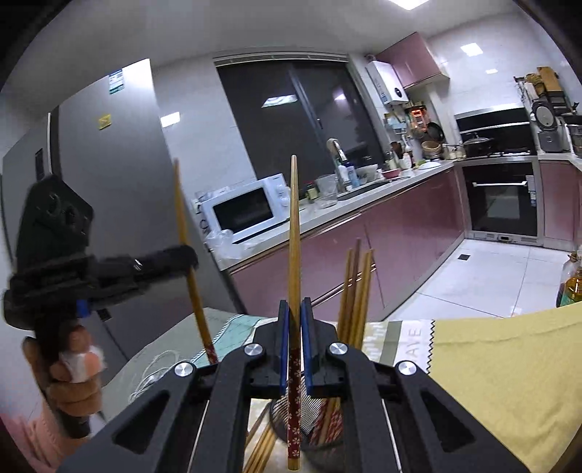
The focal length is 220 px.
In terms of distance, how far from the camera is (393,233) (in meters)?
1.26

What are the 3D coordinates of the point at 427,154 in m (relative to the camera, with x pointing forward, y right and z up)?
(2.059, 1.569, 1.125)

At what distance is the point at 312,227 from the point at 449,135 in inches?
85.27

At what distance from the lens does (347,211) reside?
42.58 inches

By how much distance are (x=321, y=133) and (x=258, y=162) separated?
2.155ft

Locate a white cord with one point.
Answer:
(152,375)

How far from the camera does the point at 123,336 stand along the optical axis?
24.99 inches

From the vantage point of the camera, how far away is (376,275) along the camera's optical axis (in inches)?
48.43

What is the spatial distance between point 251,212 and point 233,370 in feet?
3.54

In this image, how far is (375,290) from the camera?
1.24 meters

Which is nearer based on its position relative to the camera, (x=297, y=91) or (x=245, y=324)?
(x=245, y=324)

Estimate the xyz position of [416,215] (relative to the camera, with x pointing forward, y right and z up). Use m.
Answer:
(1.354, 0.858, 0.251)

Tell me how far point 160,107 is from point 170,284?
124.4 centimetres

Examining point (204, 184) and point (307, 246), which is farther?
point (204, 184)

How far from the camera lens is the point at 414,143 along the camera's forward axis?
2.04 meters

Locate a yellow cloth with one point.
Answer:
[509, 363]

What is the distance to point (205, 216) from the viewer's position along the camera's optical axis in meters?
1.01

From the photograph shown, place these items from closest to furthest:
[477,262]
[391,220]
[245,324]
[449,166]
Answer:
[245,324] → [391,220] → [477,262] → [449,166]

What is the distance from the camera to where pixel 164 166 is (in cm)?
65.1

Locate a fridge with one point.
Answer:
(90, 181)
